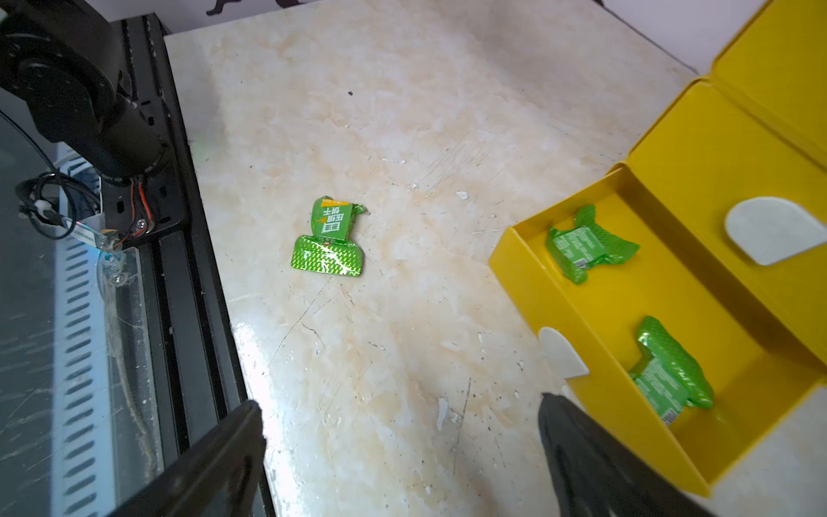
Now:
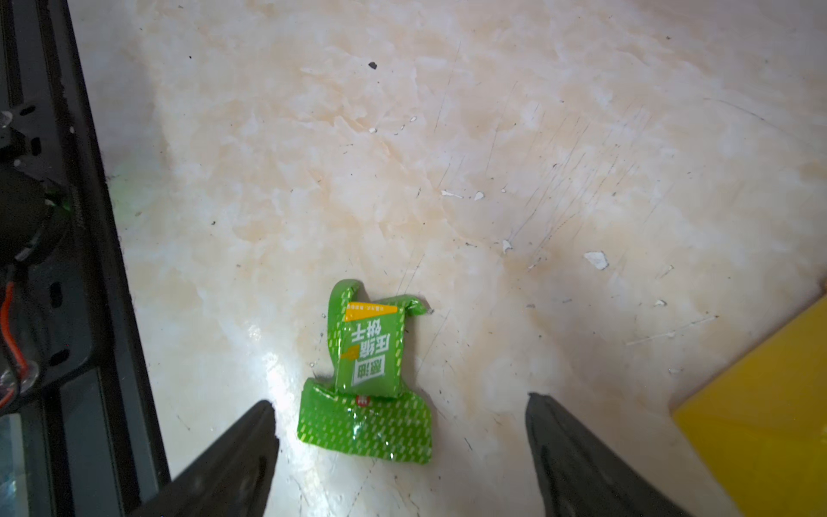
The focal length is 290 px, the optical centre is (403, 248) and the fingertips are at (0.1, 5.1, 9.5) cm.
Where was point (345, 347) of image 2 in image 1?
[319, 217]
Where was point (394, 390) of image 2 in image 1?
[343, 237]
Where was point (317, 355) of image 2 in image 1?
[304, 230]
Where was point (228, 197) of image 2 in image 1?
[260, 154]
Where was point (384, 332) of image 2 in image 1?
[340, 212]
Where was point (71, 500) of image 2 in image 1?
[165, 288]
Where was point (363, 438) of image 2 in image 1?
[325, 263]
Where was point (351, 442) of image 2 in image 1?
[318, 265]
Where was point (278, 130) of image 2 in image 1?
[291, 123]
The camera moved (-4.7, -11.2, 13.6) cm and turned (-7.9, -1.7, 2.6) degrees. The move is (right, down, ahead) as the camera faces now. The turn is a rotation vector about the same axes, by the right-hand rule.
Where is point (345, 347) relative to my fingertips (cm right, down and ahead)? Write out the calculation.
Match in image 1: (319, 217)
Lens distortion: small
Without the rotation = (319, 217) rotated by (7.9, 1.7, -2.6) degrees = (324, 180)
Shift in y = 180 - 347 = -167 px
Pixels from centre = 180 - 248 = -68 px
Depth = (focal length × move down - pixels from centre × move ahead) / shift = (290 × (-11.2) - (-68) × 13.6) / (-167) = (-3248 - (-924.8)) / (-167) = -2323.2 / (-167) = 13.9 cm
Right of the camera ≈ -2.8 cm
Down from the camera ≈ 4.4 cm
From the fingertips = (right, down, depth) - fingertips = (-2.8, 4.4, 13.9) - (0.1, 5.1, 9.5) = (-2.9, -0.7, 4.4) cm
Between the fingers? no
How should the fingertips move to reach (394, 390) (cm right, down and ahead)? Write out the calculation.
Match in image 1: (343, 237)
Lens distortion: small
Without the rotation = (343, 237) rotated by (7.9, 1.7, -2.6) degrees = (350, 199)
Shift in y = 199 - 390 = -191 px
Pixels from centre = 199 - 248 = -49 px
Depth = (focal length × move down - pixels from centre × move ahead) / shift = (290 × (-11.2) - (-49) × 13.6) / (-191) = (-3248 - (-666.4)) / (-191) = -2581.6 / (-191) = 13.5 cm
Right of the camera ≈ -0.4 cm
Down from the camera ≈ 6.2 cm
From the fingertips = (right, down, depth) - fingertips = (-0.4, 6.2, 13.5) - (0.1, 5.1, 9.5) = (-0.5, 1.1, 4.0) cm
Between the fingers? no
